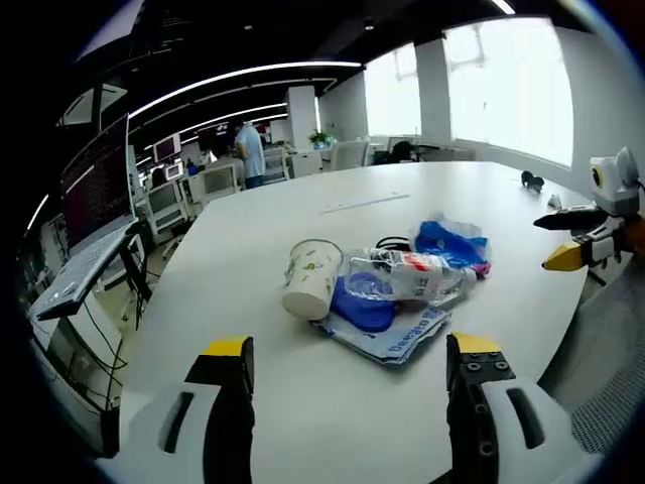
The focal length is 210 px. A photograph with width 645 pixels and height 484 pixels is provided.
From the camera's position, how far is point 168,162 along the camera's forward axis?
7.356 ft

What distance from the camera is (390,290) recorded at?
0.793ft

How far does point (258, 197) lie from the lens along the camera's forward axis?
32.60 inches

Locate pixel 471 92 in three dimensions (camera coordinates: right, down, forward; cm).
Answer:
(162.7, -198.9, 179.6)

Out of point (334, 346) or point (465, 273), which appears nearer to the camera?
point (334, 346)

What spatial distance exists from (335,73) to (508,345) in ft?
19.652

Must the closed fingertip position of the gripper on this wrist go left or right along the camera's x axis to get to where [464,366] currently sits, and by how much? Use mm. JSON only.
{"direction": "right", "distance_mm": 54}

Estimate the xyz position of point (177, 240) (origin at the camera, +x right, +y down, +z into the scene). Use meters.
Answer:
(-2.159, -0.107, 2.171)

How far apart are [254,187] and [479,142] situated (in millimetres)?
2861

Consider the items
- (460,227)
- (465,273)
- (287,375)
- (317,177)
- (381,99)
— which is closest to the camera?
(287,375)

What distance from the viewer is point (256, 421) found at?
13.8 cm

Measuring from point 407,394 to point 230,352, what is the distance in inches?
6.38

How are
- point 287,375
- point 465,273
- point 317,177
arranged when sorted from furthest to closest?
point 317,177, point 465,273, point 287,375

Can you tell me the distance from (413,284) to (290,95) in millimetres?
6094

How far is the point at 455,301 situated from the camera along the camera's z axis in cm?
25.4

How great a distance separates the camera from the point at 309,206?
636 mm

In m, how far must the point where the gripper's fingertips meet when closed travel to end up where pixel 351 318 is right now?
0.120

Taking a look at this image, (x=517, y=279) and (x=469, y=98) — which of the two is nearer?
(x=517, y=279)

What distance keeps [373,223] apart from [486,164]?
151.8 centimetres

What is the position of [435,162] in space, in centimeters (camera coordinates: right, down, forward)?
(63.1, -58.4, 127.6)

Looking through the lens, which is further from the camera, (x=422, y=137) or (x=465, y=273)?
(x=422, y=137)

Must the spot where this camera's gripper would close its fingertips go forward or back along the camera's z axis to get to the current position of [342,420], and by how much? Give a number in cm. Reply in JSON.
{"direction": "forward", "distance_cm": 1.9}

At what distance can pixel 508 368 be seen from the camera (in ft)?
0.197

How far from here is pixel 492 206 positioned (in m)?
0.547

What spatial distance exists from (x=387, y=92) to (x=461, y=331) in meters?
4.372

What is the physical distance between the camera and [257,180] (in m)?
2.375

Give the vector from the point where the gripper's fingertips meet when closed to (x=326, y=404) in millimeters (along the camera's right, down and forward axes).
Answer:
(-13, 94, 35)
